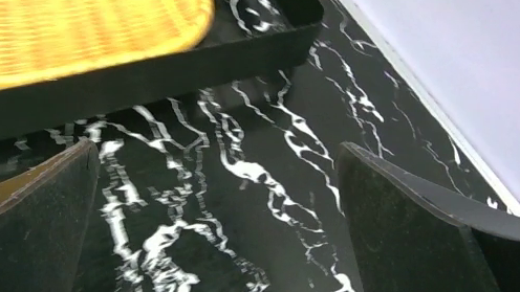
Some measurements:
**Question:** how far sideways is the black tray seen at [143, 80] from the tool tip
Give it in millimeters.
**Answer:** left: 50

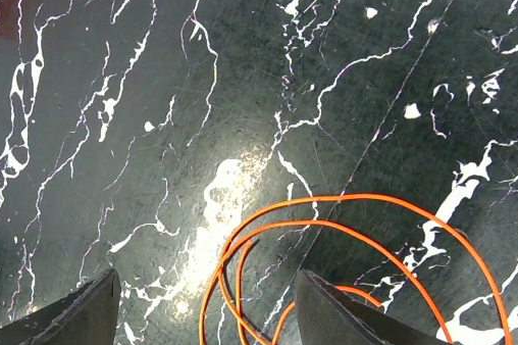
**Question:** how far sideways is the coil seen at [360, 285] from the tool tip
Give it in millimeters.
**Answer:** right: 73

